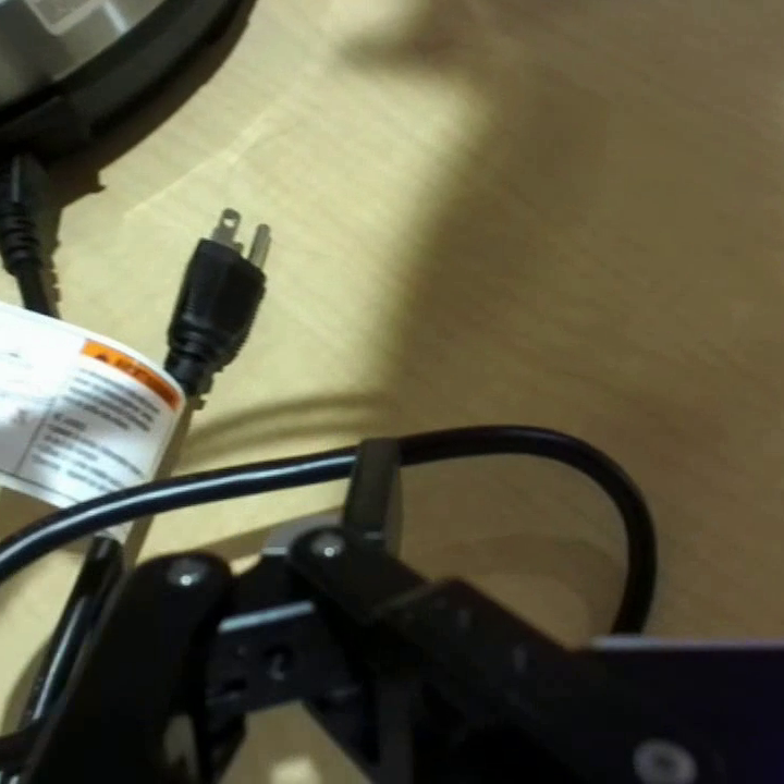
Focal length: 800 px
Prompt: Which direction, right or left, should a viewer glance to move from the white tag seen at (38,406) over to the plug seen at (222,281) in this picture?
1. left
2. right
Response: 2

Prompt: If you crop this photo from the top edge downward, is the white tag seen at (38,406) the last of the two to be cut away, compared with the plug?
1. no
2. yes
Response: 2

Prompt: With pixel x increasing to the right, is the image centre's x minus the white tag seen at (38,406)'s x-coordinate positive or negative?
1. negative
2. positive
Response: 2

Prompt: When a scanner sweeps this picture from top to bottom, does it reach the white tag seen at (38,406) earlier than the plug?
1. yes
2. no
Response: 2

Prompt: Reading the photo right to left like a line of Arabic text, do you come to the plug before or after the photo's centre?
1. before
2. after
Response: 2

